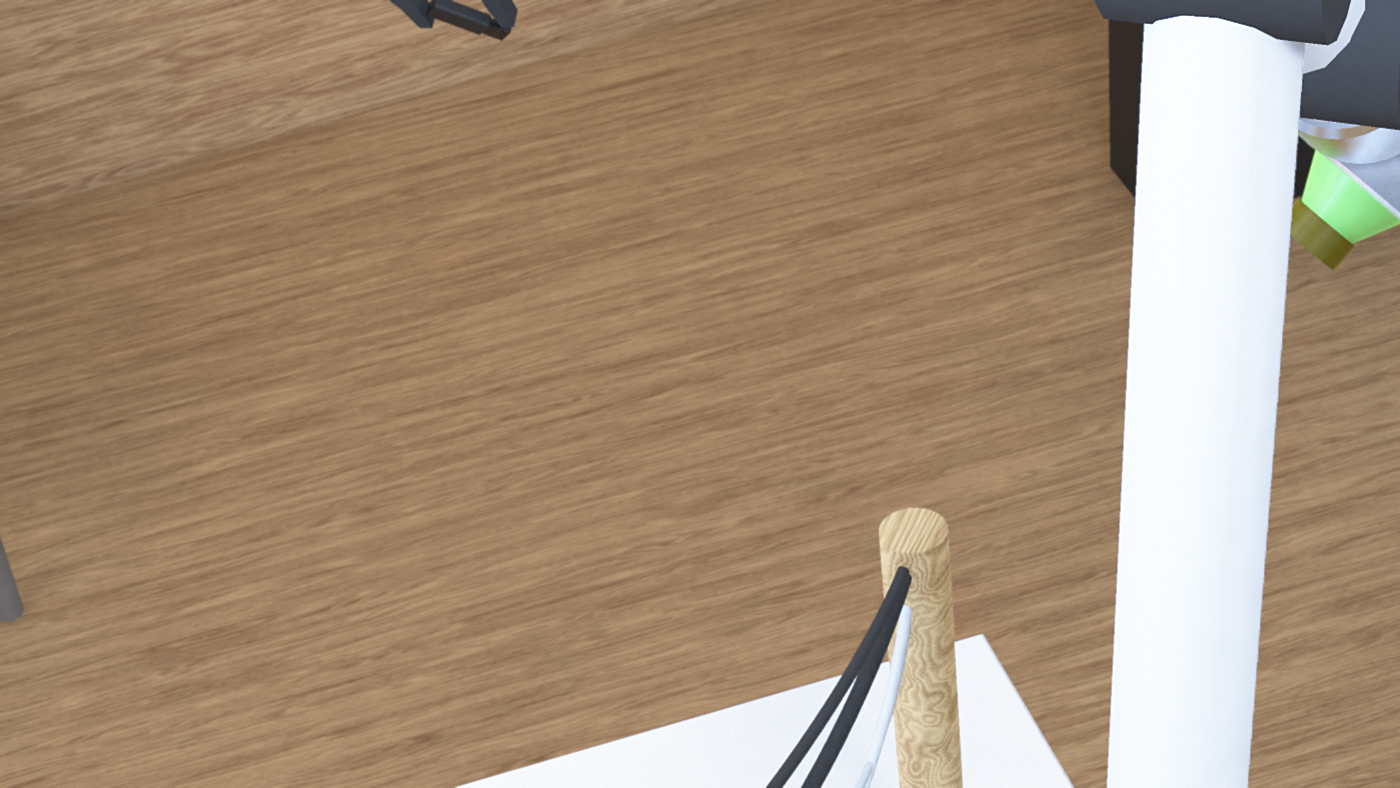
The distance from the camera to the plug near (x=466, y=18) is 4.7 ft.
From where the picture was taken, the spot at (x=867, y=412) is about 9.7 ft away.
The camera sees the spot at (x=1124, y=316) at a depth of 9.9 ft.
Between the spot at (x=609, y=356) and the spot at (x=1043, y=685), the nearer to the camera turns out to be the spot at (x=1043, y=685).
Seen from the camera, the spot at (x=376, y=610) lies at a depth of 9.1 ft.
The estimated depth of the spot at (x=559, y=224) from the camera is 10.7 ft.
The real-world distance between the spot at (x=559, y=224) and the plug near (x=466, y=18) is approximately 6.0 ft.
The depth at the spot at (x=417, y=81) is 11.5 ft.
